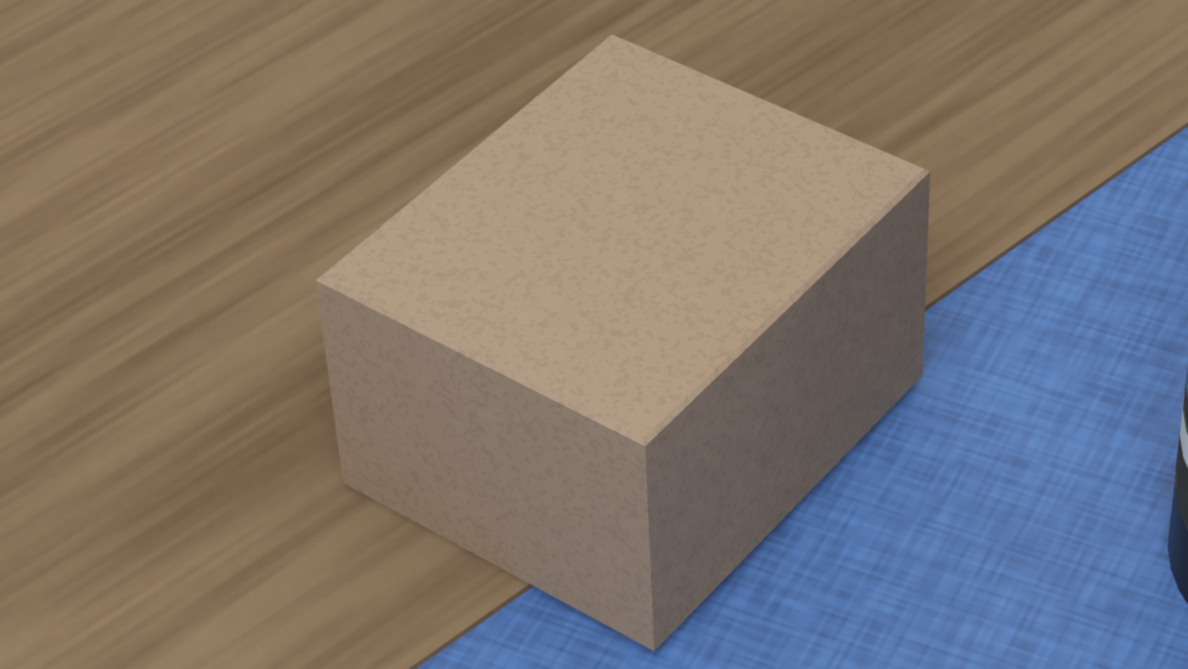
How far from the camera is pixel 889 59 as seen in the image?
62.6 cm

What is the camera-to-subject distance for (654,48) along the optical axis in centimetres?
63.1

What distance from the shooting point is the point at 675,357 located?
0.494 metres

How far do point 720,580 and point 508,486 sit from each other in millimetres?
40

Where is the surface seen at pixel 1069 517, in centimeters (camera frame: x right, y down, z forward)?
(8.0, 3.1, 53.3)

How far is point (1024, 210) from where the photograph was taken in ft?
1.937

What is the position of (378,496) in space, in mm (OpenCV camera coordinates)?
(-37, 28, 539)

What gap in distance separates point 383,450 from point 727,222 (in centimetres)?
7.0

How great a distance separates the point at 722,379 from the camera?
494 millimetres

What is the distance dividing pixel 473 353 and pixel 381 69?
147 millimetres

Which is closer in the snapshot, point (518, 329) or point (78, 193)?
point (518, 329)

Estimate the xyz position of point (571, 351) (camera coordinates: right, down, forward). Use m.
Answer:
(-0.004, 0.003, 0.496)

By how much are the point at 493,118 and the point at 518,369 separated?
133 mm

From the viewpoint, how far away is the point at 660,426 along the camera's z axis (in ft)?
1.586

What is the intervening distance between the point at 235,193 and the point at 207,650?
0.382 feet

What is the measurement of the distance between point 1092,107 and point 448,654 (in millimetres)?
181

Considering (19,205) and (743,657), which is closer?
(743,657)

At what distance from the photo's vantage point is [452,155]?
1.999 ft

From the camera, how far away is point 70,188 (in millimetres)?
607

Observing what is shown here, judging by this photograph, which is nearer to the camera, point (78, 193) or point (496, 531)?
point (496, 531)

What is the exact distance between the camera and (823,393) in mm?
526
